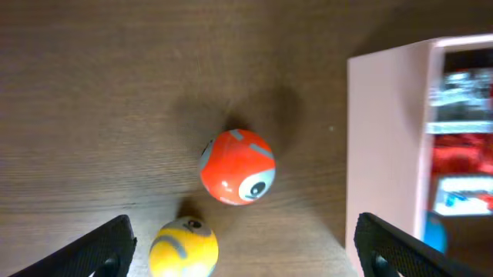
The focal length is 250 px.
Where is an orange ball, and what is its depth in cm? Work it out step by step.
Position in the image: (236, 165)
Edge pixels: (207, 190), (267, 145)
Size in pixels = sqrt((267 - 207)**2 + (190 - 145)**2) = 75 px
True size ~ 5.6 cm
Distance from the camera = focal length * true size / size in pixels = 250 * 5.6 / 75 = 18.7 cm
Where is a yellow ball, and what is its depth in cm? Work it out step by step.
Position in the image: (183, 253)
Edge pixels: (151, 246), (217, 246)
Size in pixels = 217 - 151 = 66 px
True size ~ 5.5 cm
Distance from the camera = focal length * true size / size in pixels = 250 * 5.5 / 66 = 20.8 cm
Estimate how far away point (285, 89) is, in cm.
22.0
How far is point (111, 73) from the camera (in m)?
0.226
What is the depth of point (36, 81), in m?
0.228
